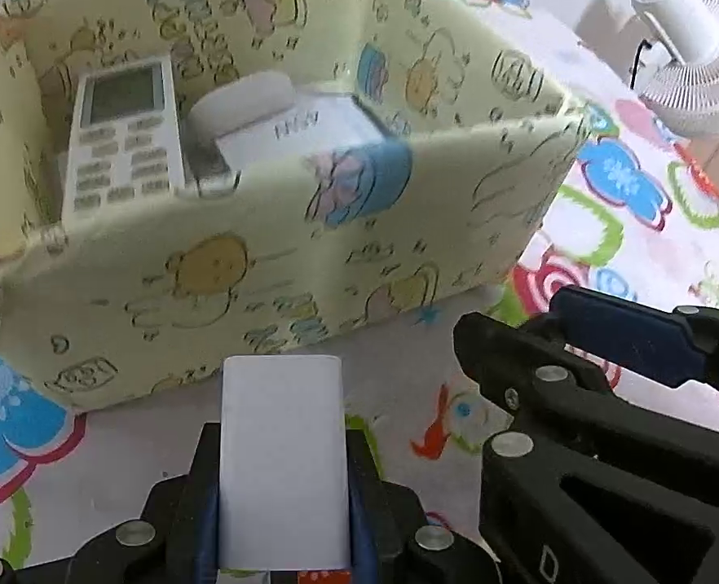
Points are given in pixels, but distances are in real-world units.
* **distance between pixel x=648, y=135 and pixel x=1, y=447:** 46.1 cm.
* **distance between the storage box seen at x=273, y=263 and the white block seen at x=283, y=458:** 5.2 cm.
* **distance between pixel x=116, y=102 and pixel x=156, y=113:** 2.2 cm.
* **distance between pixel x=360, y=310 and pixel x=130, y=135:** 10.7 cm.
